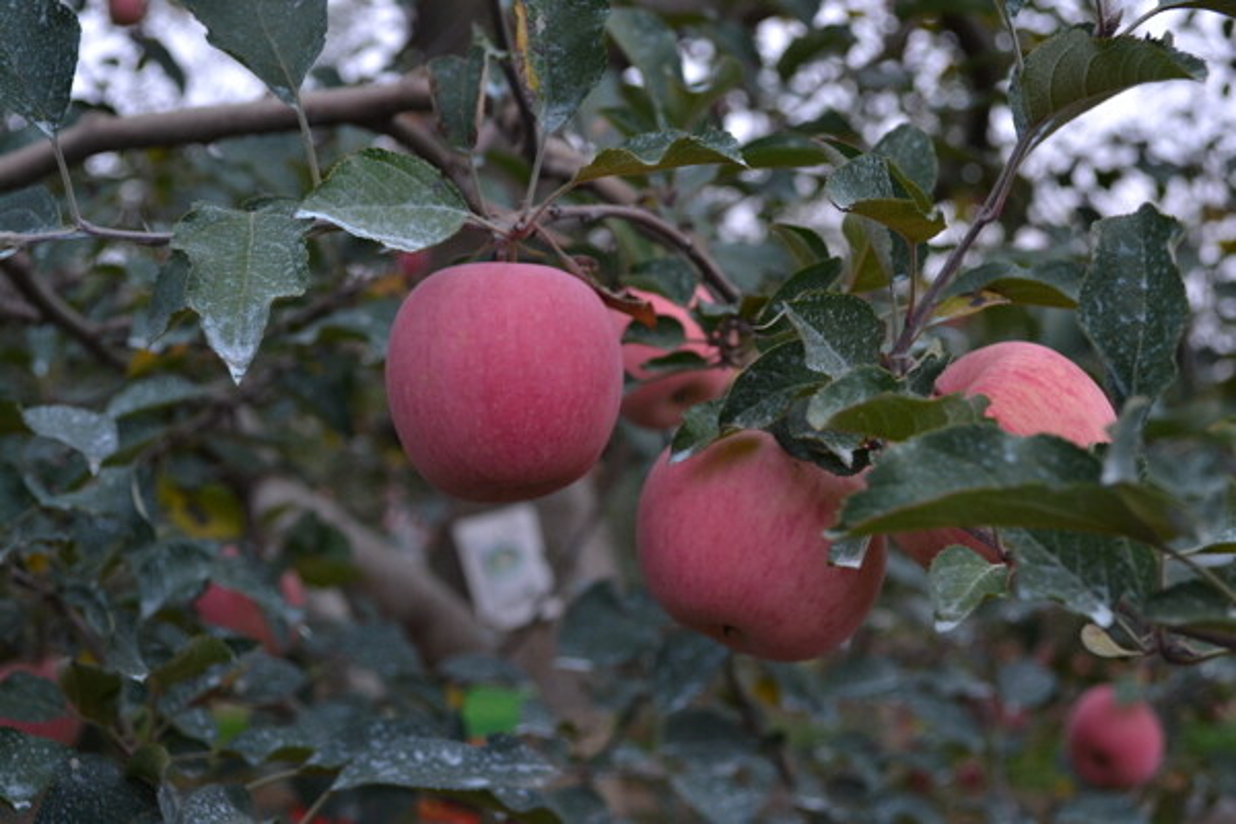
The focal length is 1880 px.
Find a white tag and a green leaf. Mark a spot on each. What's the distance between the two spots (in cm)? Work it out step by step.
White tag: pixel (505, 565), depth ≈ 140.8 cm
Green leaf: pixel (1002, 487), depth ≈ 47.6 cm
Offset in the image plane ≈ 20.6 cm
Depth offset = 140.8 - 47.6 = 93.2 cm
Straight-line distance = √(offset in the image plane² + depth offset²) = √(20.6² + 93.2²) = 95.4 cm
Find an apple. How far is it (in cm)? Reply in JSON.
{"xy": [752, 548], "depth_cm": 63.9}
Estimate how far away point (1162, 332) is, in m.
0.587
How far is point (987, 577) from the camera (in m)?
0.540
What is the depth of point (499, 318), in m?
0.600
